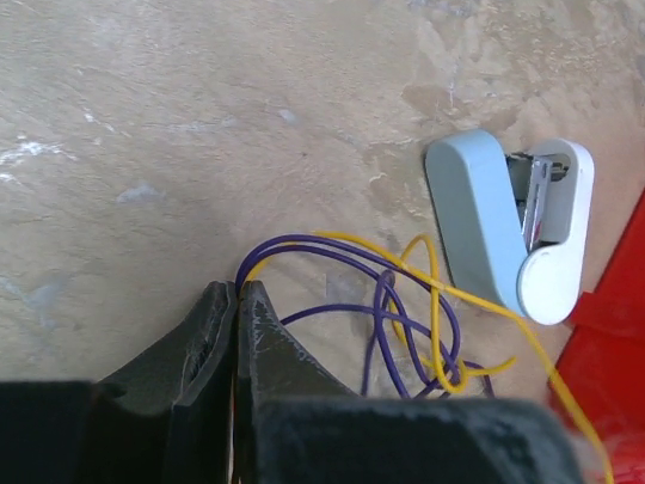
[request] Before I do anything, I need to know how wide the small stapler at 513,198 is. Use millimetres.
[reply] approximately 49 millimetres
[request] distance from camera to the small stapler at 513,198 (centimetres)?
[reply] approximately 16.6 centimetres
